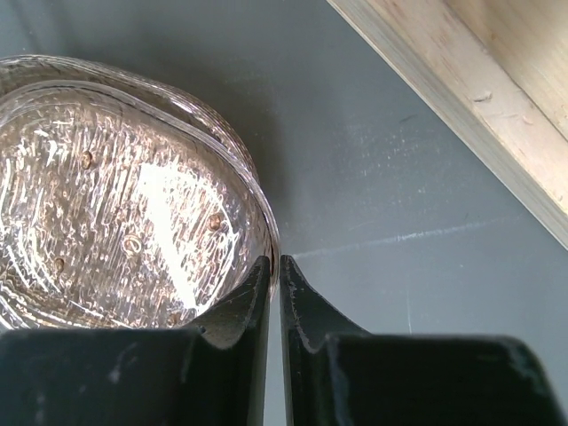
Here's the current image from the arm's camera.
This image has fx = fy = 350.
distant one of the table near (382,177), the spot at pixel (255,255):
the table near (382,177)
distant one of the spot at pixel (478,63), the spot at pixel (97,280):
the spot at pixel (97,280)
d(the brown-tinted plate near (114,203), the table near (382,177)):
0.133 metres
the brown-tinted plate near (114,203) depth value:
0.152 metres
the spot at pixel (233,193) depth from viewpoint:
0.150 metres
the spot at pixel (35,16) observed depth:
0.169 metres
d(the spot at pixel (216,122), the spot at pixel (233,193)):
0.031 metres
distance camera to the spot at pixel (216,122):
0.148 metres
